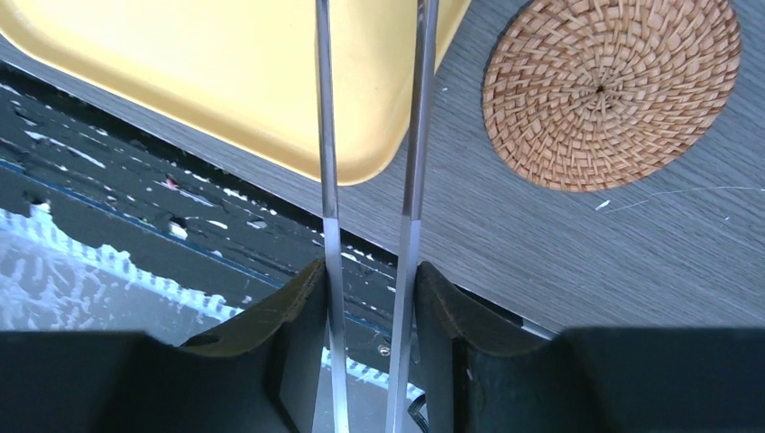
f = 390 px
[request] In photo terms, if a rope tied to the woven coaster near (612, 71) is pulled leftwards, does the woven coaster near (612, 71) move toward the centre or away from the centre?
[reply] toward the centre
[request] Would taping a card over the right half of the image leave the yellow tray near (211, 60) mostly uncovered?
[reply] yes
